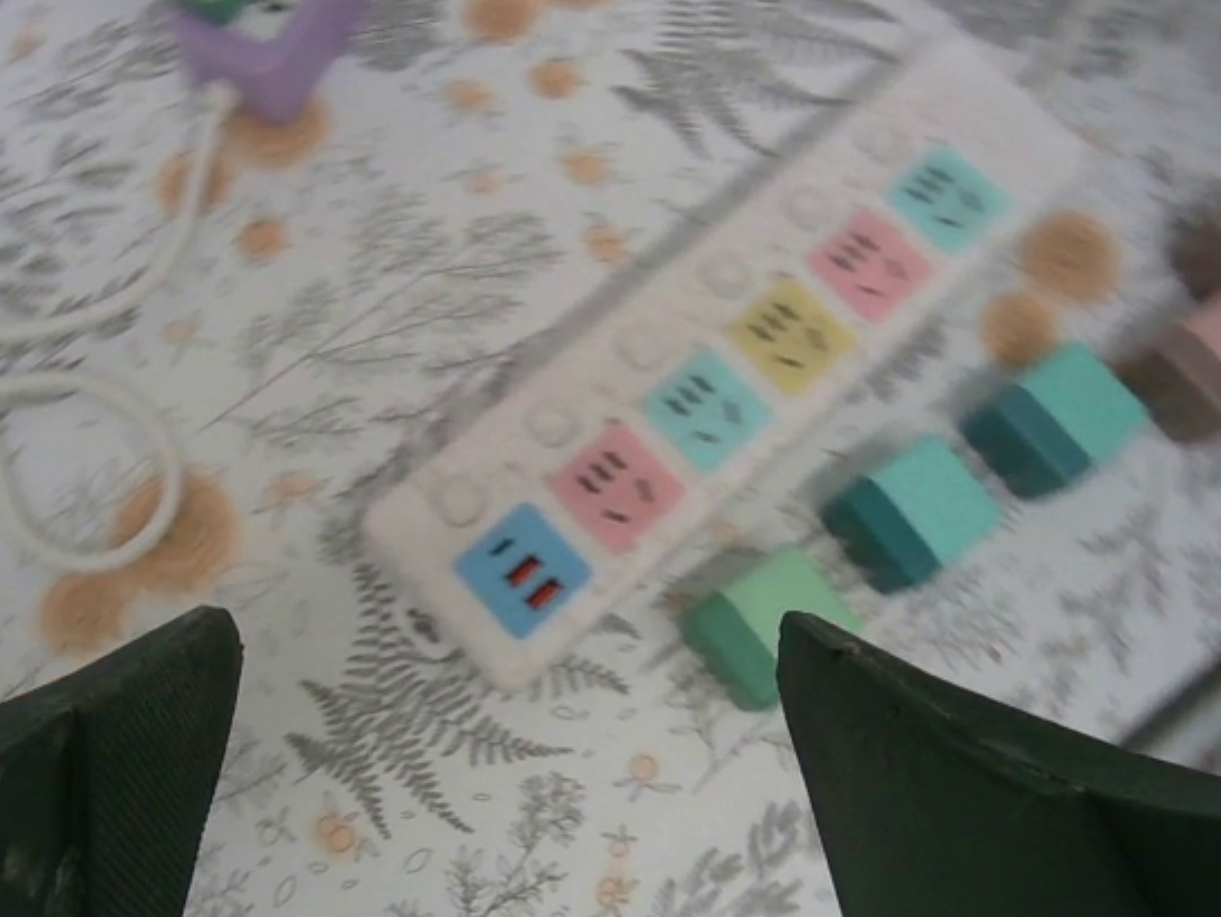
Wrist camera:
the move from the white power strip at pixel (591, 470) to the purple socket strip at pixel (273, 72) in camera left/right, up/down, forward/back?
left by 11.7 centimeters; up by 15.4 centimeters; forward by 3.7 centimeters
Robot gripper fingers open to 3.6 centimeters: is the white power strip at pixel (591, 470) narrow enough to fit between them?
no
